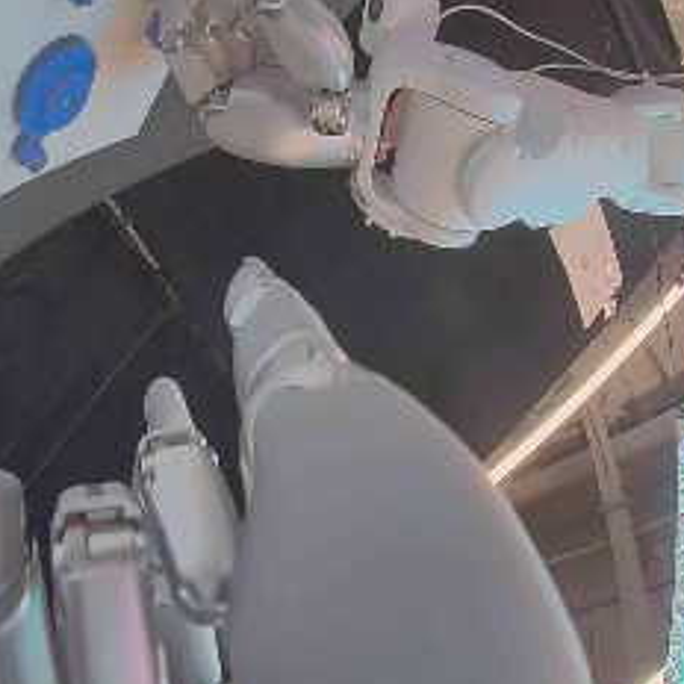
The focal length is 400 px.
Q: Does point (60, 122) fall at a range of less than 51cm from the camera? Yes or no?
A: Yes.
Q: need distance point (331, 219) to point (473, 393)
Roughly is fine.
A: 60cm
Q: Judging from the image, how far is point (249, 234) from point (66, 343)? Roughly is fine.
A: Best guess: 50cm.
Q: How far away does point (331, 219) sit from the point where this was shot? Roughly is fine.
A: Roughly 103cm from the viewpoint.
